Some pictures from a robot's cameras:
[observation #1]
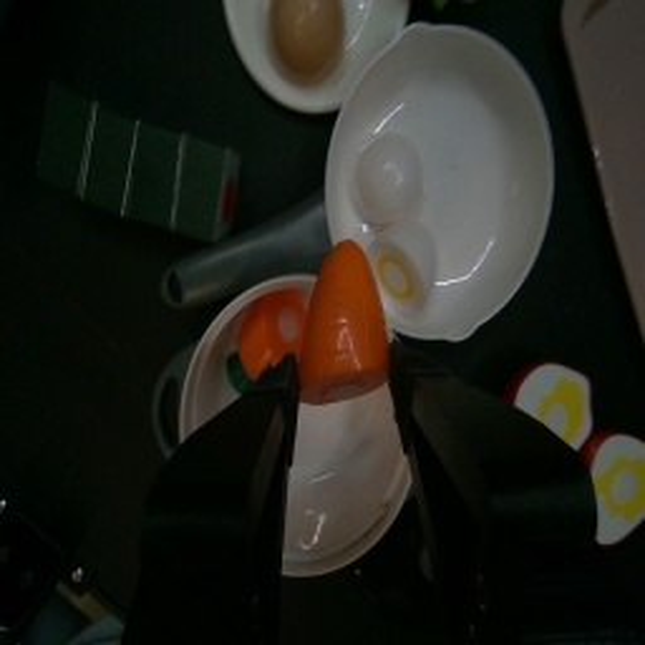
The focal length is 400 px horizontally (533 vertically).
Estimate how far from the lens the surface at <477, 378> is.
The estimated depth of the surface at <477, 378> from the camera is 271 millimetres.
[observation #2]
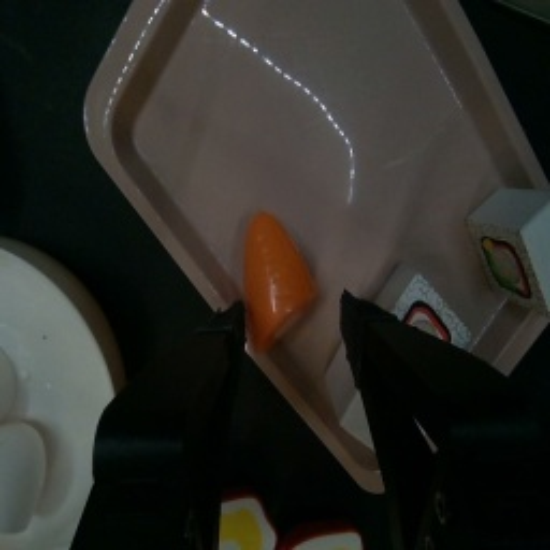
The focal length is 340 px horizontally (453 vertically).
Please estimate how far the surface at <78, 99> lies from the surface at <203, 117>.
Measured point to point, the surface at <78, 99> and the surface at <203, 117> are 59 millimetres apart.
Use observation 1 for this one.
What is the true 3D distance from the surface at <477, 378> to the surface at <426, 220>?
The surface at <426, 220> lies at a distance from the surface at <477, 378> of about 90 millimetres.
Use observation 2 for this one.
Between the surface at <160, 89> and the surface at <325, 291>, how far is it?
Going straight from the surface at <325, 291> to the surface at <160, 89> covers 112 millimetres.
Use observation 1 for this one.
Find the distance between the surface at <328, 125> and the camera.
The camera's distance to the surface at <328, 125> comes out to 253 millimetres.
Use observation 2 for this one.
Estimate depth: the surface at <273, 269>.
The estimated depth of the surface at <273, 269> from the camera is 154 millimetres.
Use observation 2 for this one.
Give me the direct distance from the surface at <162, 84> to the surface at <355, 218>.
The surface at <355, 218> lies at a distance from the surface at <162, 84> of about 107 millimetres.
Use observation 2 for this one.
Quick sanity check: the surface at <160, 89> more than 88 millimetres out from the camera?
yes
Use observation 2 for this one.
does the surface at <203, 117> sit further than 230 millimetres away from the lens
no
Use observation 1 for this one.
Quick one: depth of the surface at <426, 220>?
Relative to the camera, the surface at <426, 220> sits at a depth of 252 millimetres.
